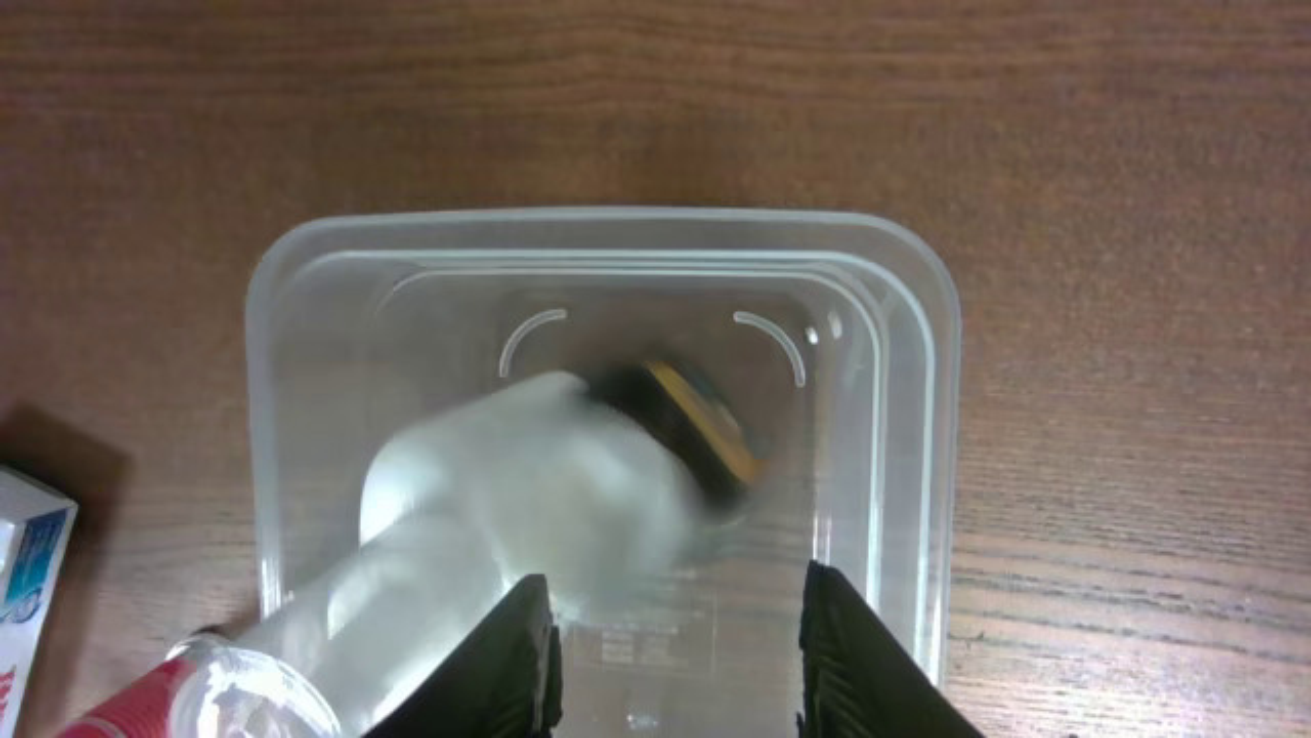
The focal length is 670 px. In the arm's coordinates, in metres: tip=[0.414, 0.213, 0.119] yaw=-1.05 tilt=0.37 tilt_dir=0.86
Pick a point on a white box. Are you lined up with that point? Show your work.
White box: pixel (37, 511)
Going straight down, the gripper lands at: (700, 440)
Error right in the image ≈ -0.238 m
Error up in the image ≈ -0.032 m
Image right, in the arm's axes = (cos(yaw), sin(yaw)) = (cos(-1.05), sin(-1.05)) = (0.498, -0.867)
Image up, in the arm's axes = (-sin(yaw), cos(yaw)) = (0.867, 0.498)
Move = error right × image right + error up × image up = -0.238 × (0.498, -0.867) + (-0.032) × (0.867, 0.498) = (-0.146, 0.190) m
Target = tip + move = (0.414, 0.213) + (-0.146, 0.190) = (0.268, 0.403) m
Length of the move = √((-0.146)² + 0.190²) = 0.240 m
Lined up (within 0.02 m)? 0.240 ≥ 0.02, so no
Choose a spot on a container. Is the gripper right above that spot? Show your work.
Container: pixel (453, 318)
Going straight down, the gripper lands at: (700, 440)
Error right in the image ≈ -0.086 m
Error up in the image ≈ 0.040 m
Image right, in the arm's axes = (cos(yaw), sin(yaw)) = (cos(-1.05), sin(-1.05)) = (0.498, -0.867)
Image up, in the arm's axes = (-sin(yaw), cos(yaw)) = (0.867, 0.498)
Move = error right × image right + error up × image up = -0.086 × (0.498, -0.867) + 0.040 × (0.867, 0.498) = (-0.008, 0.094) m
Target = tip + move = (0.414, 0.213) + (-0.008, 0.094) = (0.406, 0.307) m
Length of the move = √((-0.008)² + 0.094²) = 0.094 m
Lined up (within 0.02 m)? 0.094 ≥ 0.02, so no
